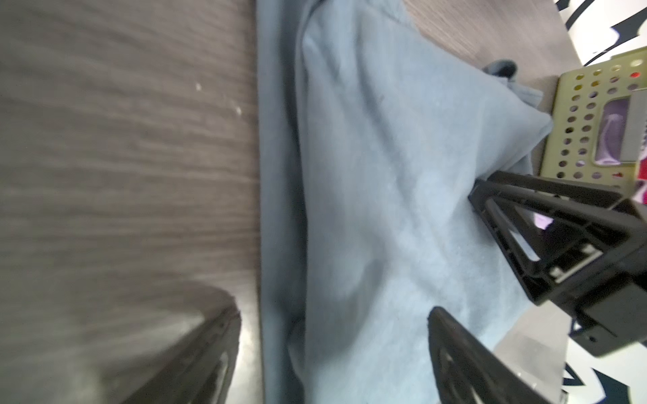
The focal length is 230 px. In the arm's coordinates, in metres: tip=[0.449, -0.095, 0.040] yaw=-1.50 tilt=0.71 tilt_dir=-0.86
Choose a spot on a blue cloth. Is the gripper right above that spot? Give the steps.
Blue cloth: pixel (385, 122)
Where the gripper would land: (300, 298)
Gap right in the image ~ 0.027 m
Gap up in the image ~ 0.079 m
Image right, in the arm's axes = (cos(yaw), sin(yaw)) = (cos(-1.50), sin(-1.50)) = (0.071, -0.997)
Image up, in the arm's axes = (-sin(yaw), cos(yaw)) = (0.997, 0.071)
Move = gap right * image right + gap up * image up = 0.027 * (0.071, -0.997) + 0.079 * (0.997, 0.071) = (0.081, -0.021) m
Target = tip + move = (0.449, -0.095) + (0.081, -0.021) = (0.530, -0.116) m
Distance to move = sqrt(0.081**2 + (-0.021)**2) = 0.084 m
Lined up (within 0.02 m)? 0.084 >= 0.02, so no
